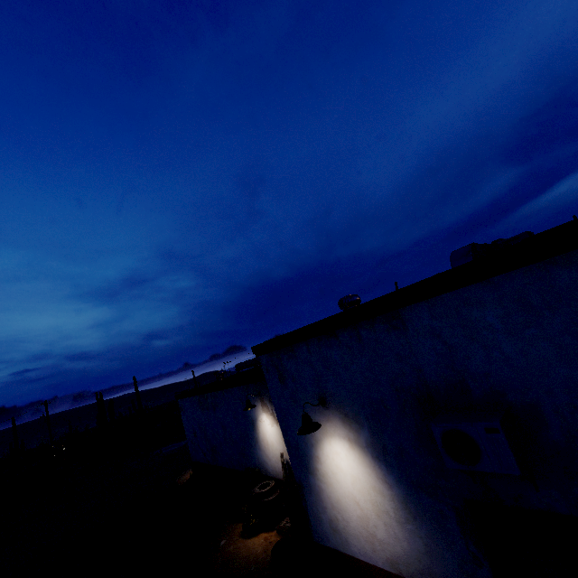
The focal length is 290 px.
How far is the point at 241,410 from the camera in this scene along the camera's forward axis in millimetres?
10859

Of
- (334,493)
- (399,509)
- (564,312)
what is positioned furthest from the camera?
(334,493)

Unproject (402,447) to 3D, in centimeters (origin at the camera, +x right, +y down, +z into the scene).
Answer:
(173, 241, 440)

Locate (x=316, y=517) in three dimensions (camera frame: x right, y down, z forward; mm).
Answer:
(572, 4753, 6000)

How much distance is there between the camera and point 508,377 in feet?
10.9

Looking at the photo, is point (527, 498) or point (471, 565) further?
point (471, 565)

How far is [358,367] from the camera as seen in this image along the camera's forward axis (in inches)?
190

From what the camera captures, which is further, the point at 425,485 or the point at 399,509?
the point at 399,509

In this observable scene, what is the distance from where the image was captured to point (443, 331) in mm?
3787

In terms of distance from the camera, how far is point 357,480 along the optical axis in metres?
5.11

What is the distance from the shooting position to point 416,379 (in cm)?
412

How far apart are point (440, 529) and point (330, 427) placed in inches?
82.0

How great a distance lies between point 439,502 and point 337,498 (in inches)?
82.9

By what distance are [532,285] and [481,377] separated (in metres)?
1.23

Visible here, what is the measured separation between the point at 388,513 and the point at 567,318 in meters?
3.98

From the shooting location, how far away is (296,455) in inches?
246

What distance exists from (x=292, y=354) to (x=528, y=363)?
12.7 feet

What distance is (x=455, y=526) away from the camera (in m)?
3.94

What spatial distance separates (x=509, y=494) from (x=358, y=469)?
2.27 meters

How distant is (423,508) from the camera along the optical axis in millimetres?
4258

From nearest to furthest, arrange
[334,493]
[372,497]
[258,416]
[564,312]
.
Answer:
1. [564,312]
2. [372,497]
3. [334,493]
4. [258,416]

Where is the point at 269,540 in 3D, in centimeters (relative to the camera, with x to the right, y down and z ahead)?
(-53, 690, 793)

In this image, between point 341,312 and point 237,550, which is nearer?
point 341,312
